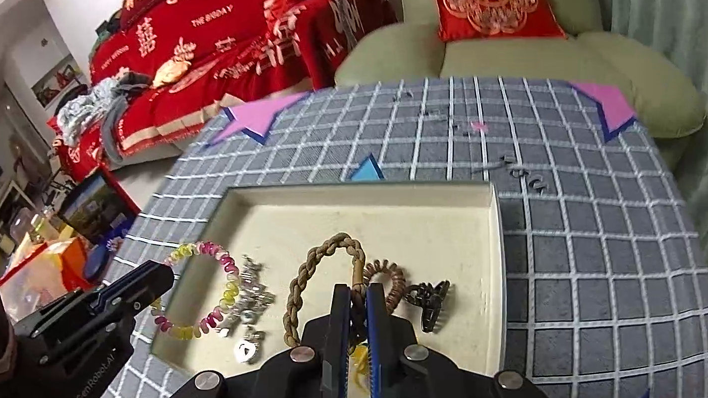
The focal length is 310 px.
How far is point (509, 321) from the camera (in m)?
0.204
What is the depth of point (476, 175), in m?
0.301
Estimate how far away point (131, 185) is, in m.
1.582
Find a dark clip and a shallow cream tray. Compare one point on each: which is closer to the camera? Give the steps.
Dark clip: at (426, 296), depth ≈ 21.9 cm
Shallow cream tray: at (439, 233), depth ≈ 26.9 cm
Compare the depths: 21.9 < 26.9
Closer to the camera: dark clip
